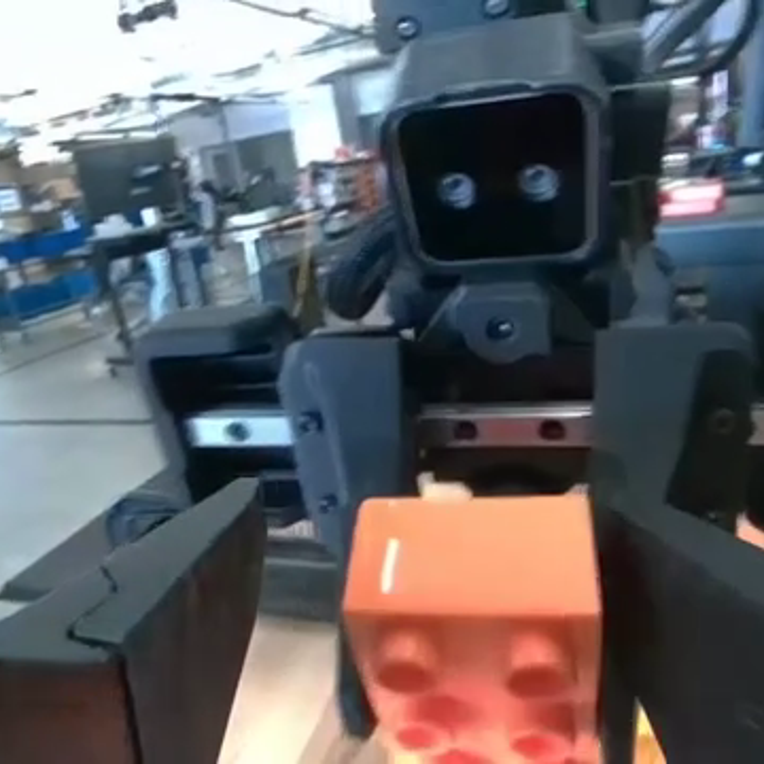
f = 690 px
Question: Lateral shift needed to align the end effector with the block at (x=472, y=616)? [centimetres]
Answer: 0.3 to the right

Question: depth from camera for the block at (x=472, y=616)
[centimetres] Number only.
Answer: 8.4

